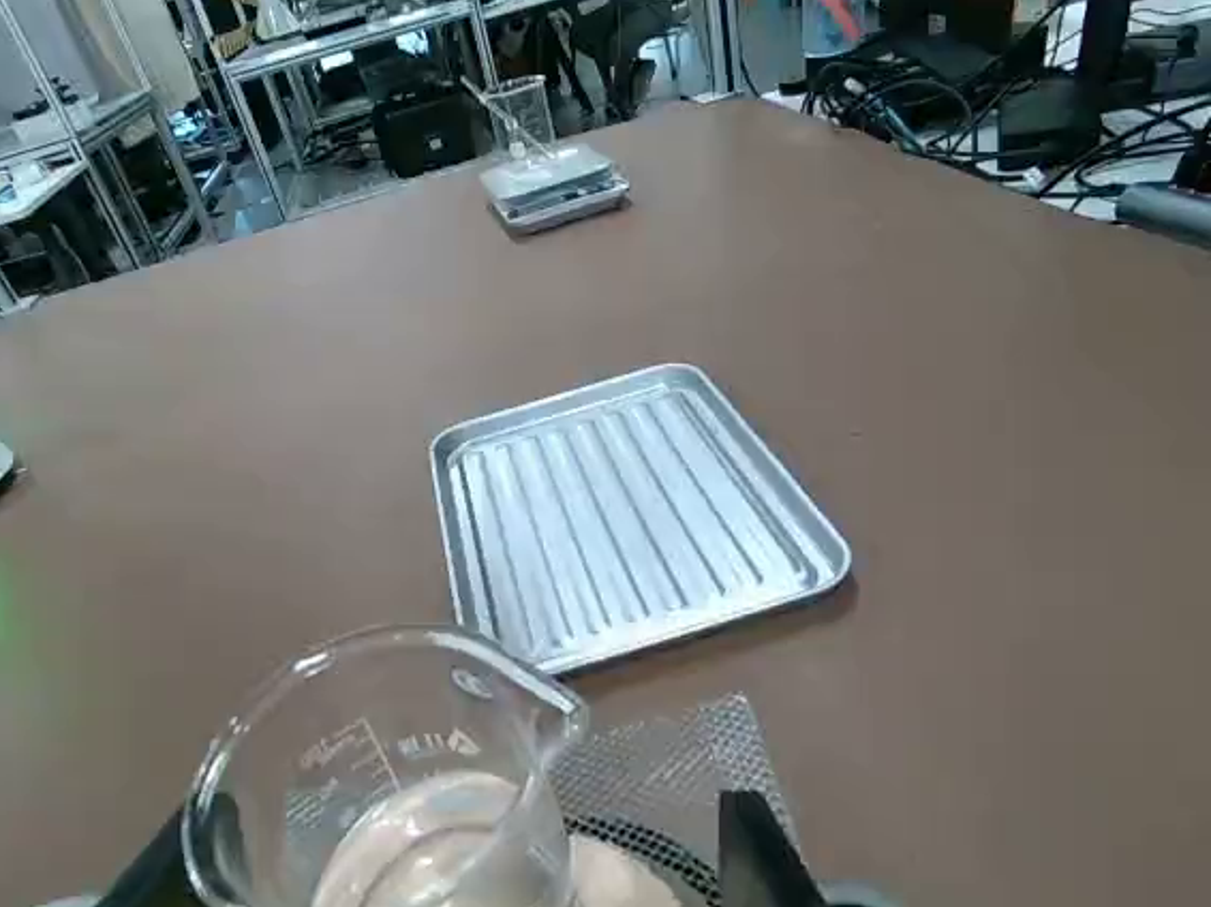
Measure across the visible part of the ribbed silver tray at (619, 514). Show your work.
Actual size ≈ 19.7 cm
Edge pixels: (450, 567), (784, 466)
Size in pixels = √((784 - 450)² + (567 - 466)²) = 349 px
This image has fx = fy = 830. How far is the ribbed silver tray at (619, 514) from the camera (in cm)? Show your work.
Distance = focal length · actual size / size in pixels = 830 · 19.7 / 349 = 46.9 cm
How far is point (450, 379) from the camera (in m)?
0.693
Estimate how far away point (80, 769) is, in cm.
42.7
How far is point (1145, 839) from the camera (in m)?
0.282
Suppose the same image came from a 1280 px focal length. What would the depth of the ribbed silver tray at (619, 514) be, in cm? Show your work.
Distance = focal length · actual size / size in pixels = 1280 · 19.7 / 349 = 72.3 cm
